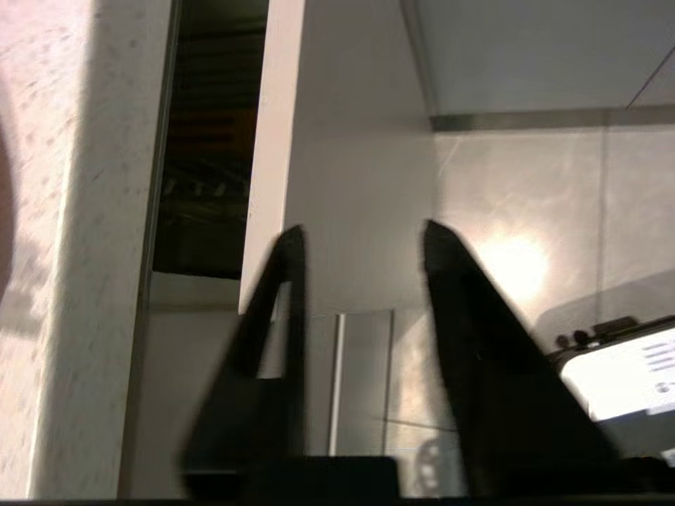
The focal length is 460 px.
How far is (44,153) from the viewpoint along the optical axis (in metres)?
0.182

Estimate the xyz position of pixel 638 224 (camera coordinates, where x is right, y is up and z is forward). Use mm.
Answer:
(566, 53, 876)

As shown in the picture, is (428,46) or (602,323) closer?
(428,46)

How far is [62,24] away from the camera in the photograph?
19.0 cm

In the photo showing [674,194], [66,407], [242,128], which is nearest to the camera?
[66,407]

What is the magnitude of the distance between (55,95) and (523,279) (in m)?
0.893

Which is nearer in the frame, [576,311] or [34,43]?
[34,43]

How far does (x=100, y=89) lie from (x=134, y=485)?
20.0 centimetres

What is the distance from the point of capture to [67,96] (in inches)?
7.20

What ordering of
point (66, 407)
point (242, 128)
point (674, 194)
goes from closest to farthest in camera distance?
point (66, 407) → point (242, 128) → point (674, 194)

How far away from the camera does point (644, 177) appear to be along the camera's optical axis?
0.877 metres

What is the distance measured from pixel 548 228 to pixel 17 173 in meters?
0.922

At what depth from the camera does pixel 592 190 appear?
90.5cm

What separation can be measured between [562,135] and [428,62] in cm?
42.6

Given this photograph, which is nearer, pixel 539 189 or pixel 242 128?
pixel 242 128

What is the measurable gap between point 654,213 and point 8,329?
3.297 ft

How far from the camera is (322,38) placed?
259 mm

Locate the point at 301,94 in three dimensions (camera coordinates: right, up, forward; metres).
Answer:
(-0.019, 0.079, 0.230)

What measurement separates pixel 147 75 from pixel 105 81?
3.0 centimetres

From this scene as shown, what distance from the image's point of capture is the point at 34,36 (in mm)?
193

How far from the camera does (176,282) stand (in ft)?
0.938

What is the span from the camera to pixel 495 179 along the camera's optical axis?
95.8 cm

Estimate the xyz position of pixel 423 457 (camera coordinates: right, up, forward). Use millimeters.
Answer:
(170, -412, 915)
